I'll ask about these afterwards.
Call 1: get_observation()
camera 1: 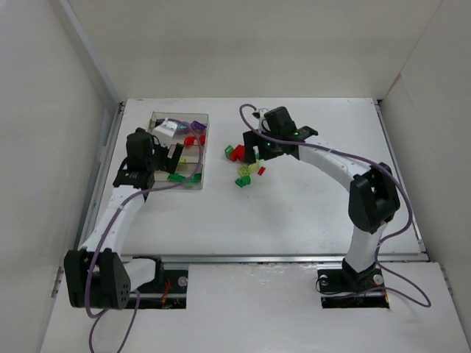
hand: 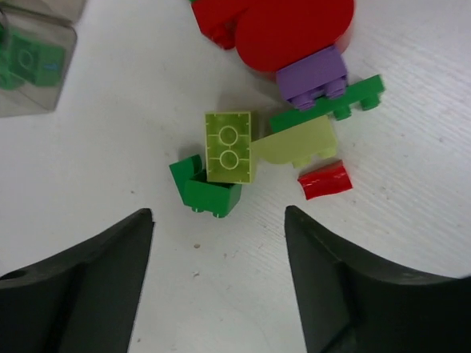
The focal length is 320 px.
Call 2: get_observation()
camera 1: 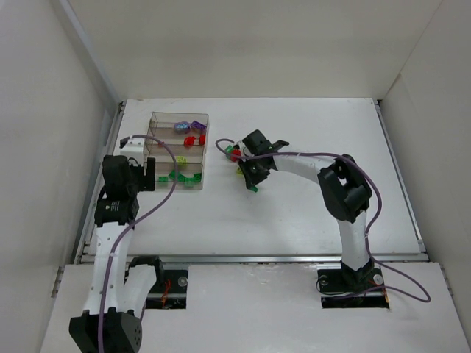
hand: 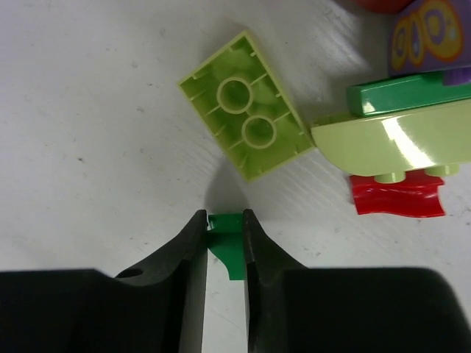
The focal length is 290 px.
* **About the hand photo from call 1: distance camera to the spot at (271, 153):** 188 millimetres
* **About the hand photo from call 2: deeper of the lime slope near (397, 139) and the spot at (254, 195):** The spot at (254, 195)
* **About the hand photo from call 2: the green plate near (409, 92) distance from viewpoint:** 83 millimetres
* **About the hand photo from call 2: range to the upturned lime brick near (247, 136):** 110 millimetres
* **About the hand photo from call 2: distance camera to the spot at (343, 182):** 134 millimetres
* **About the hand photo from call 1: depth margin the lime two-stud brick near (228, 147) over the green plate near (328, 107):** 36 millimetres
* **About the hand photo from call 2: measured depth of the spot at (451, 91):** 81 millimetres
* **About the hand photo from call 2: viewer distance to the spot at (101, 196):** 164 millimetres
